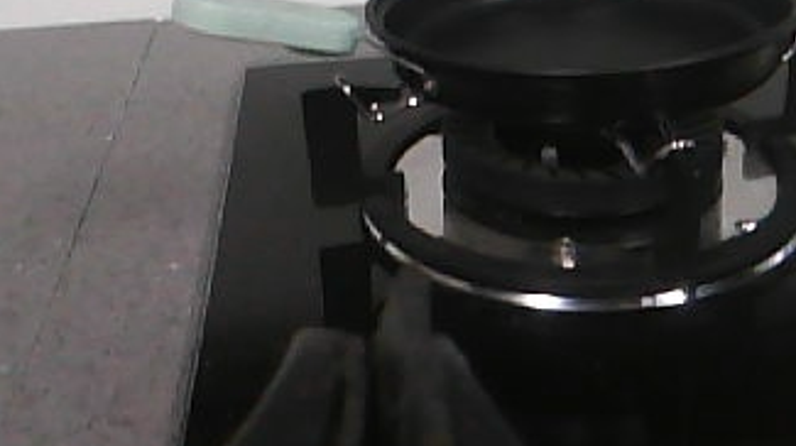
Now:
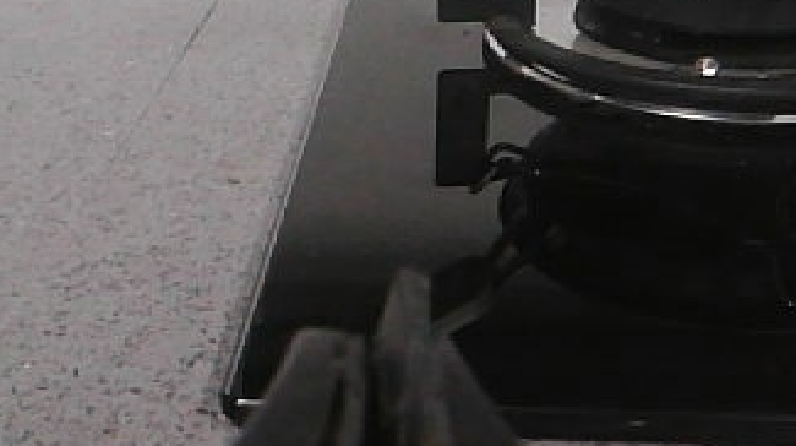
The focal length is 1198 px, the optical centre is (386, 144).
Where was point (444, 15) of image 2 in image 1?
[320, 201]
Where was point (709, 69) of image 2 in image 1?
[567, 257]
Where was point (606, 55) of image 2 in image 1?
[473, 239]
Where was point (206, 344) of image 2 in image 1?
out of view
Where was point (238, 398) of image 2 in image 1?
out of view
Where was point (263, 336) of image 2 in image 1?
out of view
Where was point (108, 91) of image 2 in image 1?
[1, 311]
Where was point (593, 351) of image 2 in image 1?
out of view
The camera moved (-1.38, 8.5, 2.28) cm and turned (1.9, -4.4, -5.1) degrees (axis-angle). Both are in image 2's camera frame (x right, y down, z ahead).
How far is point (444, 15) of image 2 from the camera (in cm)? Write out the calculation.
Same point in image 1: (320, 201)
Lens distortion: small
With the camera's turn undone = (320, 201) rotated by (-1.9, 4.4, 5.1) degrees = (405, 239)
Disparity in y = 239 - 15 = 224 px
Pixels from centre = 239 - 144 = 95 px
Depth = (focal length · move down - pixels from centre · move ahead) / disparity = (1198 · 8.5 - 95 · 2.28) / 224 = (10183 - 216.6) / 224 = 9966.4 / 224 = 44.5 cm
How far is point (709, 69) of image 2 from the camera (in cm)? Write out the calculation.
Same point in image 1: (567, 257)
Lens distortion: small
With the camera's turn undone = (567, 257) rotated by (-1.9, 4.4, 5.1) degrees = (650, 319)
Disparity in y = 319 - 69 = 250 px
Pixels from centre = 319 - 144 = 175 px
Depth = (focal length · move down - pixels from centre · move ahead) / disparity = (1198 · 8.5 - 175 · 2.28) / 250 = (10183 - 399) / 250 = 9784 / 250 = 39.1 cm
